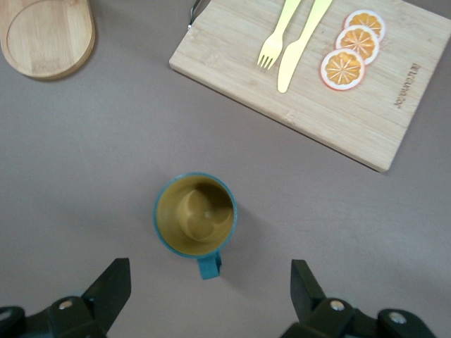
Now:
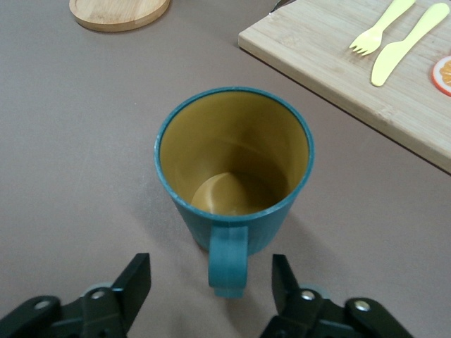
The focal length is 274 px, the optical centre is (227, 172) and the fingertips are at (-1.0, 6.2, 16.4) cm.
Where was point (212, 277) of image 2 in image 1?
[203, 278]
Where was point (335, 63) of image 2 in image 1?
[250, 76]
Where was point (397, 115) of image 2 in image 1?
[297, 116]
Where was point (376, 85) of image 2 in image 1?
[281, 92]
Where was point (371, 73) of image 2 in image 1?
[277, 80]
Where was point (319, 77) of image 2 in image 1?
[240, 94]
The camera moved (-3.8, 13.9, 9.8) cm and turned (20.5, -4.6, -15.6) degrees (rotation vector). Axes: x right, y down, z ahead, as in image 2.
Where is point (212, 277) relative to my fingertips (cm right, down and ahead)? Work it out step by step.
Match in image 1: (203, 278)
Lens distortion: small
Corrected for the turn = (203, 278) rotated by (-20.5, 4.6, 15.6) degrees = (173, 401)
Shift in y = 401 − 277 = 124 px
Pixels from centre = 401 − 172 = 229 px
Depth = (focal length × move down − pixels from centre × move ahead) / shift = (274 × 13.9 − 229 × 9.8) / 124 = (3808.6 − 2244.2) / 124 = 1564.4 / 124 = 12.6 cm
Right of the camera = (x − centre x) × depth / focal length = (212 − 227) × 12.6 / 274 = -0.7 cm
Down from the camera = (y − centre y) × depth / focal length = (277 − 172) × 12.6 / 274 = 4.8 cm
From the fingertips = (right, down, depth) − fingertips = (-0.7, 4.8, 12.6) − (-1.0, 6.2, 16.4) = (0.3, -1.4, -3.8) cm
Would the fingertips close on that exact spot? maybe
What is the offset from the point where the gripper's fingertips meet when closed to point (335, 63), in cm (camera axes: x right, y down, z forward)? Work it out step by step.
Match in image 1: (250, 76)
Lens distortion: small
Corrected for the turn = (250, 76) rotated by (-20.5, 4.6, 15.6) degrees = (282, 188)
Shift in y = 188 − 63 = 125 px
Pixels from centre = 188 − 172 = 16 px
Depth = (focal length × move down − pixels from centre × move ahead) / shift = (274 × 13.9 − 16 × 9.8) / 125 = (3808.6 − 156.8) / 125 = 3651.8 / 125 = 29.2 cm
Right of the camera = (x − centre x) × depth / focal length = (335 − 227) × 29.2 / 274 = 11.5 cm
Down from the camera = (y − centre y) × depth / focal length = (63 − 172) × 29.2 / 274 = -11.6 cm
From the fingertips = (right, down, depth) − fingertips = (11.5, -11.6, 29.2) − (-1.0, 6.2, 16.4) = (12.5, -17.8, 12.8) cm
Would the fingertips close on that exact spot? no
